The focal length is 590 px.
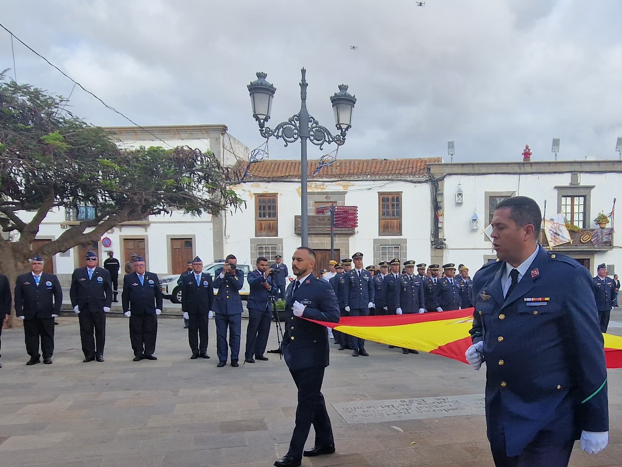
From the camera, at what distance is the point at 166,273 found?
30899mm

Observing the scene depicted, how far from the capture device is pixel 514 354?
2405mm

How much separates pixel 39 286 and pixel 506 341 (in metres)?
8.95

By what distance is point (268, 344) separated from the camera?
1296 centimetres

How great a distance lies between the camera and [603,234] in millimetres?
28543

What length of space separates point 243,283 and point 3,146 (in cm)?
591

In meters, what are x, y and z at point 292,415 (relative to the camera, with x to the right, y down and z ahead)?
(-0.15, 1.90, 6.00)

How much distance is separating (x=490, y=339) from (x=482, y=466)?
7.13 feet

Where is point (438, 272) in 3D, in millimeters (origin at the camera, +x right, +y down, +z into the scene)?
(3376, 1065, 14899)

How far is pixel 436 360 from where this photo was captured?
10.1m

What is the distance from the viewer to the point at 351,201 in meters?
31.2

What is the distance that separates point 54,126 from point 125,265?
1626 centimetres

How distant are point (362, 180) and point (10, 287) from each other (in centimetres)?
2134

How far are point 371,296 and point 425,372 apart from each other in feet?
16.3

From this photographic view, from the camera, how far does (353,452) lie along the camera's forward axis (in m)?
4.71

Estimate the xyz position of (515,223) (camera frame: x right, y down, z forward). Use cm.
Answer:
(92, -4, 254)

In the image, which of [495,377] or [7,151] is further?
[7,151]

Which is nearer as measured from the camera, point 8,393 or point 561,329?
point 561,329

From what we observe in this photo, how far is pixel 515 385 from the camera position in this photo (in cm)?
239

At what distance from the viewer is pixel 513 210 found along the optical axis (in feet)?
8.46

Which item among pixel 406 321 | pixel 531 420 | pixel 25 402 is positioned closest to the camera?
pixel 531 420

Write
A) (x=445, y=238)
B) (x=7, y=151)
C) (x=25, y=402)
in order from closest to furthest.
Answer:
(x=25, y=402) → (x=7, y=151) → (x=445, y=238)

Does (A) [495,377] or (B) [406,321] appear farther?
(B) [406,321]
